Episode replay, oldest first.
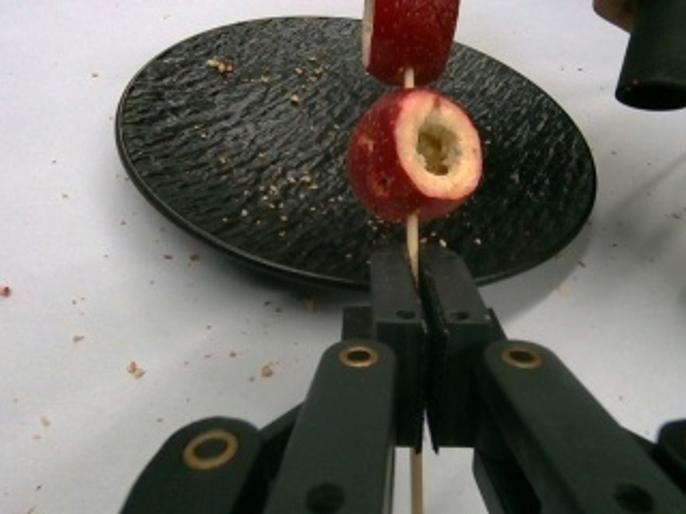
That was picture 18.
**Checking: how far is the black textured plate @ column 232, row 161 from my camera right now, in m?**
approximately 0.192 m

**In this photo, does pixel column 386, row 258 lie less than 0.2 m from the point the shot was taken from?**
yes

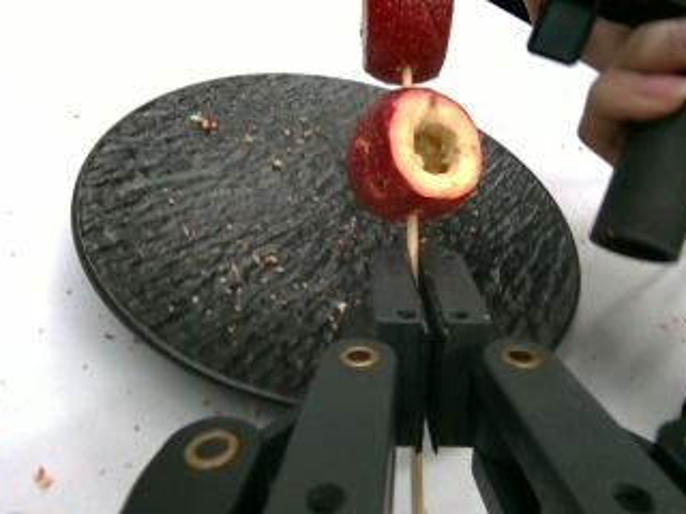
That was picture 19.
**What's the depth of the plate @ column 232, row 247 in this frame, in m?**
approximately 0.182 m

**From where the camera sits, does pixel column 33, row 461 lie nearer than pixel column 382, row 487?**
no

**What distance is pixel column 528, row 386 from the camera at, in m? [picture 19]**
approximately 0.063 m

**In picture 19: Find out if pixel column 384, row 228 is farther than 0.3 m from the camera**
no

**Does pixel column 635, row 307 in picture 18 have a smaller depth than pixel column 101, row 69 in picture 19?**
yes

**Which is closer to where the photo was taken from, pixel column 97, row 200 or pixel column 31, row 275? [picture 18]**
pixel column 31, row 275

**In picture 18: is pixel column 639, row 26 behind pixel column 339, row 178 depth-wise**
no

